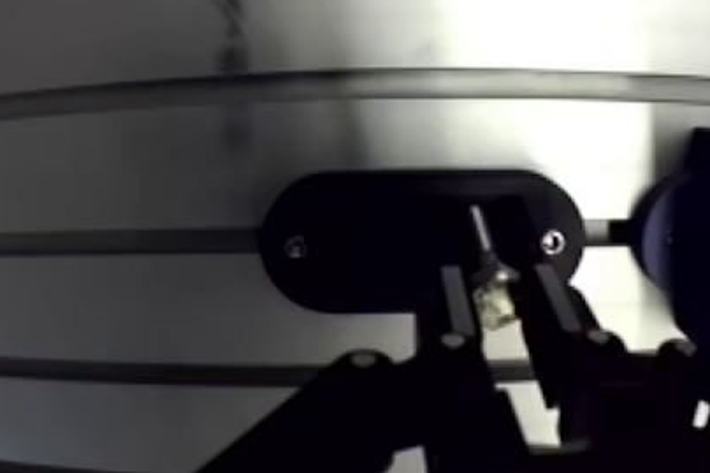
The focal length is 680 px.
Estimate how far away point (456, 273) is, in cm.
17.1
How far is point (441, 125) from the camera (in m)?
0.212
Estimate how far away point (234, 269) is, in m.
0.223
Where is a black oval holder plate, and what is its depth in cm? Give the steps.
Location: (362, 232)
Endpoints: (260, 241), (584, 241)
Apparent size = 584 − 260 = 324 px
Physical size ≈ 10.4 cm
Depth = focal length × physical size / apparent size = 680 × 10.4 / 324 = 21.8 cm
